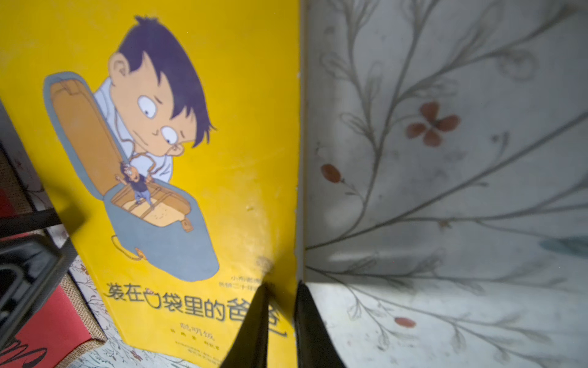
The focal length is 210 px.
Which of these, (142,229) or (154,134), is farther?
(142,229)

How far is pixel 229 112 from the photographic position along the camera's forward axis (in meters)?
0.07

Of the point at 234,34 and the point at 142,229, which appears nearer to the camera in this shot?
the point at 234,34

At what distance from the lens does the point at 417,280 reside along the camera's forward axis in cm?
8.2

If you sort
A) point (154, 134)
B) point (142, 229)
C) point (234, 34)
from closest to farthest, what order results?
point (234, 34) < point (154, 134) < point (142, 229)

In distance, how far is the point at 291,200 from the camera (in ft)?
0.23

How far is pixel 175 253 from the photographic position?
102mm

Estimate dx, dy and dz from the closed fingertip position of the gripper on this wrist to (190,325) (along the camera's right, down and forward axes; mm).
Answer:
(-57, 30, 28)

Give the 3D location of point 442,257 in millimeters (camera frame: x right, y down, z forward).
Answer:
(58, 26, 75)

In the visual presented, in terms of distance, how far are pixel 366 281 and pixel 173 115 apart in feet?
0.33

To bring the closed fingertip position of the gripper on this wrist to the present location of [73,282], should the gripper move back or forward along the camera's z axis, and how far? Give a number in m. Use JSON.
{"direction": "forward", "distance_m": 0.124}

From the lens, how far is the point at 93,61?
0.07 m

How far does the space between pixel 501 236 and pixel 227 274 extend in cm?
10.4

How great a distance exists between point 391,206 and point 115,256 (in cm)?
14.5

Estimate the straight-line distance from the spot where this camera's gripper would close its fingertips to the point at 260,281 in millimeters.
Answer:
17

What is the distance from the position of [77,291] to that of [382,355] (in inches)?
11.72

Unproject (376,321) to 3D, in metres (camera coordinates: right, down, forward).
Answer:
(0.043, 0.062, 0.097)

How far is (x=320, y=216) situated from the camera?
0.09m

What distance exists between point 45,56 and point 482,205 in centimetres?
16.5

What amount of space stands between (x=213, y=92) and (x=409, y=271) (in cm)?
9.6

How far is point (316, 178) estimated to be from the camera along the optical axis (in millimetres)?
81

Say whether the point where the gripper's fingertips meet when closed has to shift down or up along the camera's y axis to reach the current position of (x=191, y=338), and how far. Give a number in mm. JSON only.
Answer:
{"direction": "down", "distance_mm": 41}

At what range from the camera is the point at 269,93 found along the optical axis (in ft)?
0.20

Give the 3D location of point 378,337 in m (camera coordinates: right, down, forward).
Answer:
(0.046, 0.071, 0.100)

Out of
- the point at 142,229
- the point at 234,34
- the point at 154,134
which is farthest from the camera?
the point at 142,229

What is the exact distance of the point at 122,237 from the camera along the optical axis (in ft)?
0.36
